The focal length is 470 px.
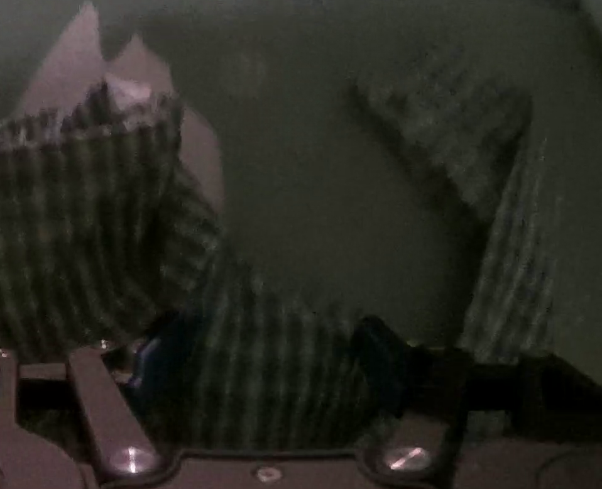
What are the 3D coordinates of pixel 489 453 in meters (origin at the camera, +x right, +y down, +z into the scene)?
(0.027, 0.030, 0.058)

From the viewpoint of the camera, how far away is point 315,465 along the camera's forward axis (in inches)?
2.33

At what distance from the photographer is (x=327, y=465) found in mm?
59

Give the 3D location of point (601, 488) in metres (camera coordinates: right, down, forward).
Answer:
(0.040, 0.033, 0.046)

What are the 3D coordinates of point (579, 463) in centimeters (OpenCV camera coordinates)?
(4.0, 3.2, 5.2)

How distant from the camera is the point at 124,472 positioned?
54 mm

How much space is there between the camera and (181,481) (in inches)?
2.13

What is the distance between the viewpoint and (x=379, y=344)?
11.8cm

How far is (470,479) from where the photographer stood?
0.053 metres

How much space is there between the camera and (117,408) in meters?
0.070

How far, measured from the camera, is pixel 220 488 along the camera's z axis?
5.4 cm

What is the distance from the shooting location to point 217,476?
5.6cm
